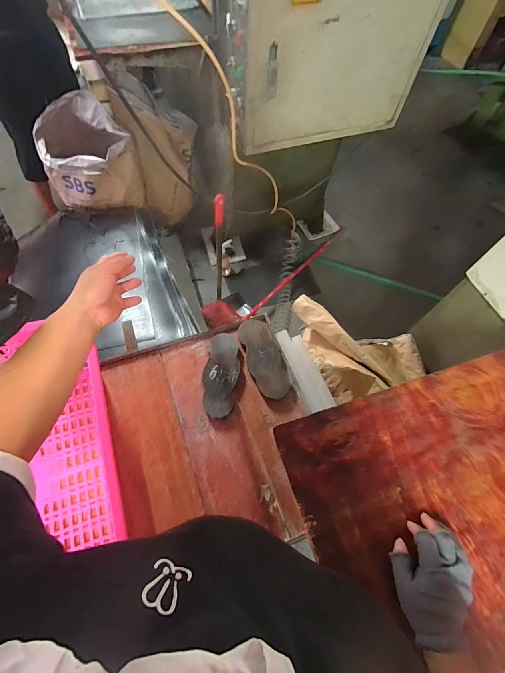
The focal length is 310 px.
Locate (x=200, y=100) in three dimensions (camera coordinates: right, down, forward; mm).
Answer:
(-273, -1219, 1626)

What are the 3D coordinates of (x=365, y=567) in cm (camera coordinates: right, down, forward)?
(14.7, 30.2, 40.6)

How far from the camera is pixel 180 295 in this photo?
4.491 feet

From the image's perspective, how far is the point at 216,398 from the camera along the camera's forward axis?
0.702 meters

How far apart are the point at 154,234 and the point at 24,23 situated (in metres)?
0.823

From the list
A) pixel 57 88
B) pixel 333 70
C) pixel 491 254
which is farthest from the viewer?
pixel 57 88

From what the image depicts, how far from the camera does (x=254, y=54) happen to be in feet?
2.701

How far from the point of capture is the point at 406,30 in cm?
91.7

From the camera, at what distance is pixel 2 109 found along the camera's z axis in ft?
4.328

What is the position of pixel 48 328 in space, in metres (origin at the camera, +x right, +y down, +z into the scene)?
(-0.235, -0.009, 0.357)

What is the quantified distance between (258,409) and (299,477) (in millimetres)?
261

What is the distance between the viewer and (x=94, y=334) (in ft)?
1.267

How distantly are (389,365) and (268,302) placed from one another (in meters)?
0.729

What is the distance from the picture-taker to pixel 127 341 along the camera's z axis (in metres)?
0.883

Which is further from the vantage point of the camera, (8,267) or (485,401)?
(485,401)

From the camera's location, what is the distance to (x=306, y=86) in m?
0.955

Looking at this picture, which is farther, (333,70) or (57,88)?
(57,88)

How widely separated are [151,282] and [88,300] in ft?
3.302

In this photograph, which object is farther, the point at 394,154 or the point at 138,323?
the point at 394,154

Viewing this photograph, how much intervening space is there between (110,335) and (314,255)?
45.51 inches

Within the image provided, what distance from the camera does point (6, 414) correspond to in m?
0.305

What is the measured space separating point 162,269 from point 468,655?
140.8 cm

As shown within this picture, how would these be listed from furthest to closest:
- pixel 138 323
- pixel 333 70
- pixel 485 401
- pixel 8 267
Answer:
pixel 138 323
pixel 333 70
pixel 485 401
pixel 8 267
